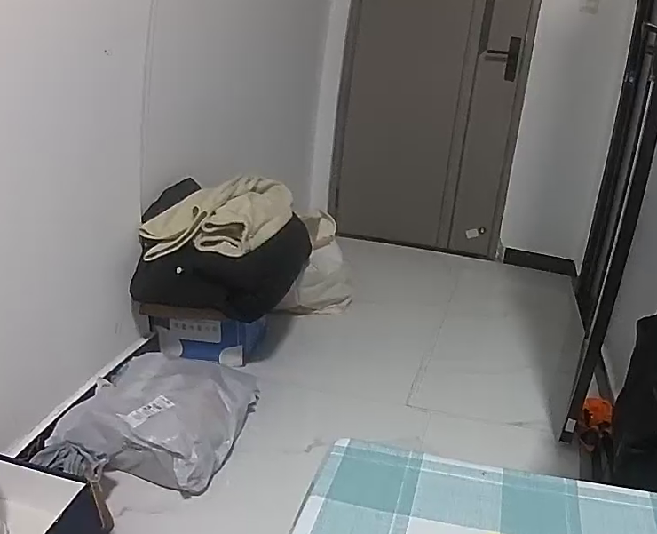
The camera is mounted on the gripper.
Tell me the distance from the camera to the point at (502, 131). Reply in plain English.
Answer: The point at (502, 131) has a depth from the camera of 2441 mm.
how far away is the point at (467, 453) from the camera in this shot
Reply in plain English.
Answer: The point at (467, 453) appears at a camera distance of 1159 mm.
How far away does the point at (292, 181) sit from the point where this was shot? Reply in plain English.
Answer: The depth of the point at (292, 181) is 2468 mm.
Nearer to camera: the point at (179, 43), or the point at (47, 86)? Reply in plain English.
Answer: In this photo, of the point at (179, 43) and the point at (47, 86), the one closer to the camera is the point at (47, 86).
